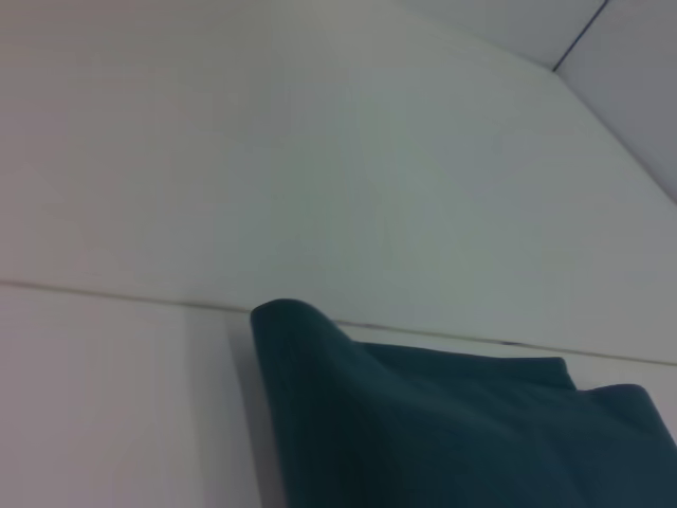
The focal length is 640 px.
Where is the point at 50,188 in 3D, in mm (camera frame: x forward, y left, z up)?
(324, 140, 35)

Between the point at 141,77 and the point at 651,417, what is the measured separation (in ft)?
1.296

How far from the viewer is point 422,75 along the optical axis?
2.377 feet

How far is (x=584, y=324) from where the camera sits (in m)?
0.491

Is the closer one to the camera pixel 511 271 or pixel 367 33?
pixel 511 271

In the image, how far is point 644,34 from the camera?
0.928 meters

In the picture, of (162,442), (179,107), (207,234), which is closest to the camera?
(162,442)

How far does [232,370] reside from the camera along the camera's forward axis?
293 mm

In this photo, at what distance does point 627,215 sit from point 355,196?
0.404 meters

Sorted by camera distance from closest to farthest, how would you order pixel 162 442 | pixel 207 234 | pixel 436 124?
pixel 162 442, pixel 207 234, pixel 436 124

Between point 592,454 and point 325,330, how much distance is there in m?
0.170

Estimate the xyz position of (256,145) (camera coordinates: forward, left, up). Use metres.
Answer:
(0.447, 0.052, 0.078)

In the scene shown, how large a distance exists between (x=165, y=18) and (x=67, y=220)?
0.879 ft

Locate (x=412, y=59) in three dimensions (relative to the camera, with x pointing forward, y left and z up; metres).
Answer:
(0.747, -0.093, 0.229)

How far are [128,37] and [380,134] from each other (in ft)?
0.703

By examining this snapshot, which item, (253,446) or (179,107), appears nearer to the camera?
(253,446)

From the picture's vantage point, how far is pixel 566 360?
44.0 centimetres

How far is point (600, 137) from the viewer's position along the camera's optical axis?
2.976ft

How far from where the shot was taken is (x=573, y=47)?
1.027m

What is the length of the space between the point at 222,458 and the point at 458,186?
0.363 metres

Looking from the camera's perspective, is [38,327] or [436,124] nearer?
[38,327]

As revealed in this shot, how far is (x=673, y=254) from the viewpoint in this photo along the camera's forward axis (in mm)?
705

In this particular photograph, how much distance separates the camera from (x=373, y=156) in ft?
1.709
